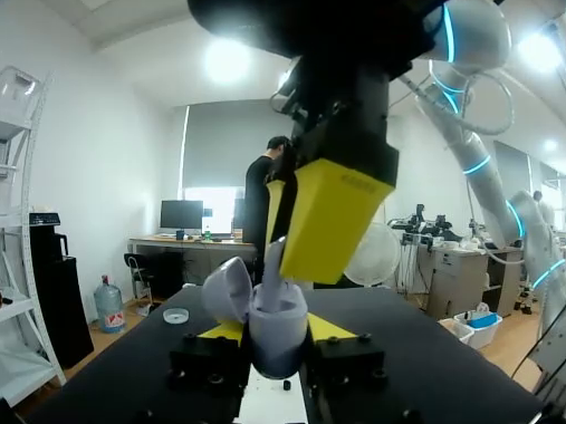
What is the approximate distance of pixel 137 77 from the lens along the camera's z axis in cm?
193.1

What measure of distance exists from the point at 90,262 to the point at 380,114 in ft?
7.462

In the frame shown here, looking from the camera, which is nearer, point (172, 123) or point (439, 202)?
point (439, 202)

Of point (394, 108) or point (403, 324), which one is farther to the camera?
point (394, 108)

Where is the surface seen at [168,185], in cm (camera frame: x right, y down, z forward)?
(-148.1, -35.8, 277.5)

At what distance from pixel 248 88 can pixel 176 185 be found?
4.957ft

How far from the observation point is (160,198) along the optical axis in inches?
106.37

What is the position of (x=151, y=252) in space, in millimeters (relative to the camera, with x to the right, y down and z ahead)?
(-1389, 413, 2176)

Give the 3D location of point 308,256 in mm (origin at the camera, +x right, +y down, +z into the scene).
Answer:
(7, 13, 67)

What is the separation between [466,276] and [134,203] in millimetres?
3232

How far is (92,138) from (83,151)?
0.160 meters

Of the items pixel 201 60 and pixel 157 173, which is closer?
pixel 201 60

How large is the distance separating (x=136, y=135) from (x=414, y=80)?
3.205 metres

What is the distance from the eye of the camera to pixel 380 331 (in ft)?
1.350

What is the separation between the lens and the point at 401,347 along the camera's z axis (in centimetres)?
33.9

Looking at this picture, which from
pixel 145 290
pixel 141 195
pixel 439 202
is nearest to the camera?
pixel 145 290

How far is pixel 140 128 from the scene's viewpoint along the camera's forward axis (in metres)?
2.224

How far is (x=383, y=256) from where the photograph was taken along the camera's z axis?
1079mm

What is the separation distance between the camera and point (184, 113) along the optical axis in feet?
9.383

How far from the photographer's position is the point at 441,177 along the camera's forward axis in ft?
8.495

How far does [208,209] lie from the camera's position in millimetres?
2315

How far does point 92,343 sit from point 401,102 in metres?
4.075

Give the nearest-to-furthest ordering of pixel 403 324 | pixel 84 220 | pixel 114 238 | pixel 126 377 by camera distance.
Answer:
1. pixel 126 377
2. pixel 403 324
3. pixel 84 220
4. pixel 114 238
